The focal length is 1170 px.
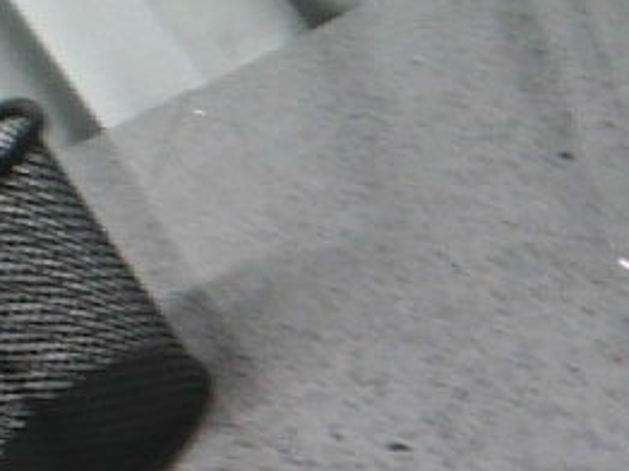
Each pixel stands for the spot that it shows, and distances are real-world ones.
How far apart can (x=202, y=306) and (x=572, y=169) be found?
0.130 metres

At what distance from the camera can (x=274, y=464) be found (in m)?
0.296

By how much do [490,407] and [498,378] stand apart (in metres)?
0.010

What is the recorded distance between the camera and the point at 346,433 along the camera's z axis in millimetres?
291

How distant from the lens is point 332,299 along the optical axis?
1.161 ft

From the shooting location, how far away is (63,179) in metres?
0.314

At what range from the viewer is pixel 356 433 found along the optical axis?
28.9 centimetres

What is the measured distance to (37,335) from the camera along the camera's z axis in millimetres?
300

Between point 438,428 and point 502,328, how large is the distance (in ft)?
0.116

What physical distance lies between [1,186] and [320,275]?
0.119 meters

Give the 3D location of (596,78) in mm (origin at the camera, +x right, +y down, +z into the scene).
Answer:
(92, -51, 391)

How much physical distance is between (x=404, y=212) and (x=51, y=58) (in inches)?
13.67

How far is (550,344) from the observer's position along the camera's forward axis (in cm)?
28.0

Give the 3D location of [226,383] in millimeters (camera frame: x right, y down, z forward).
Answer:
(-26, 43, 343)

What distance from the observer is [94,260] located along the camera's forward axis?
0.313m

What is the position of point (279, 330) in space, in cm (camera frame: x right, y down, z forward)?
(-1.1, 2.9, 35.4)

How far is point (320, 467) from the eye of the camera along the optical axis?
285mm
